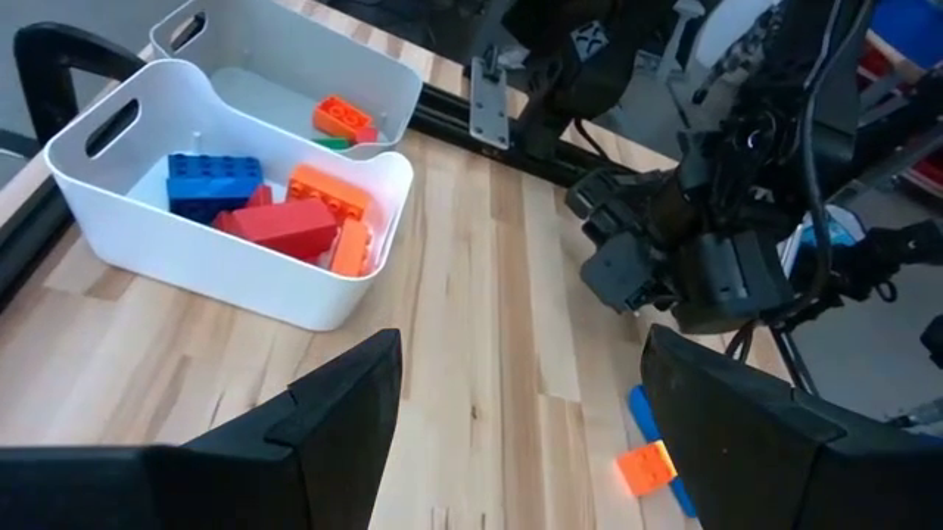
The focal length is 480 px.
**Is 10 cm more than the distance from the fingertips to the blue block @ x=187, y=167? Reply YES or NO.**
NO

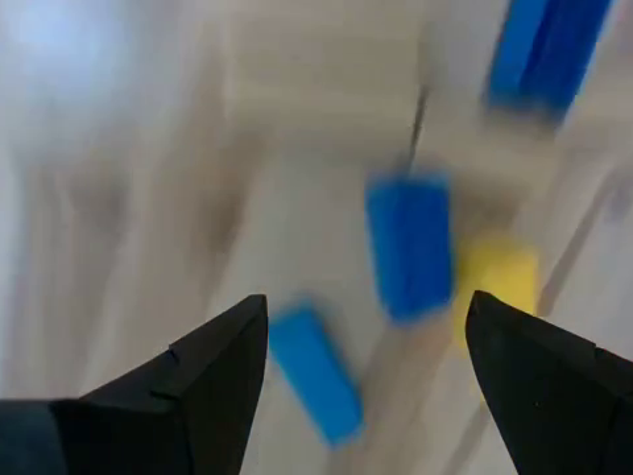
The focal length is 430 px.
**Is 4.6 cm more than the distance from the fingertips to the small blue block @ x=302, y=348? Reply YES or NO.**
NO

